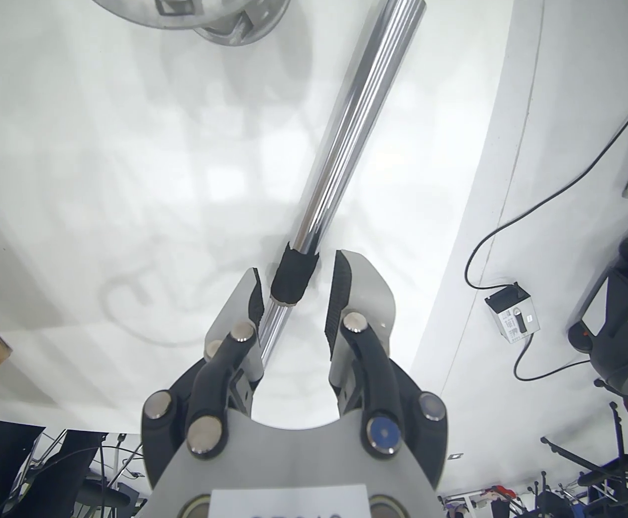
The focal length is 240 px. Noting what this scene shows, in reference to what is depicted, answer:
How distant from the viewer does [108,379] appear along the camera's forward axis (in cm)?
20.3

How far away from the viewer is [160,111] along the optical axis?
0.309ft

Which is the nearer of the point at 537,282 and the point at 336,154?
the point at 336,154

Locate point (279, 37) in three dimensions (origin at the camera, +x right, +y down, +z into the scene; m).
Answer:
(-0.013, -0.084, 0.084)

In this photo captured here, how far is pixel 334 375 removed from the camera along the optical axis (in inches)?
3.28

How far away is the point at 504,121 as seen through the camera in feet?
1.880

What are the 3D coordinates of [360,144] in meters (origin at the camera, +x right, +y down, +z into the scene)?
(0.020, -0.050, 0.102)

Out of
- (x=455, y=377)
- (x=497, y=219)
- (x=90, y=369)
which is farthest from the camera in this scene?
(x=455, y=377)

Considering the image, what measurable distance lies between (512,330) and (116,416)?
43.84 inches

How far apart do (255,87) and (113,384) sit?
267 mm

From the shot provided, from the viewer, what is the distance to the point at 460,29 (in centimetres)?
8.5

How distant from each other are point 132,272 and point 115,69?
0.342ft

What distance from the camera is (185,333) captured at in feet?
0.562

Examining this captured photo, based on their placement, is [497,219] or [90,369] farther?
[497,219]

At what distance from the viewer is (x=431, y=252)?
0.455 ft

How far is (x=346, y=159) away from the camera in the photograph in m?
0.104

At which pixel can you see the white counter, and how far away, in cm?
[144,170], 10.7 cm

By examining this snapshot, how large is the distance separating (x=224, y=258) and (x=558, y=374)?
1.782 metres
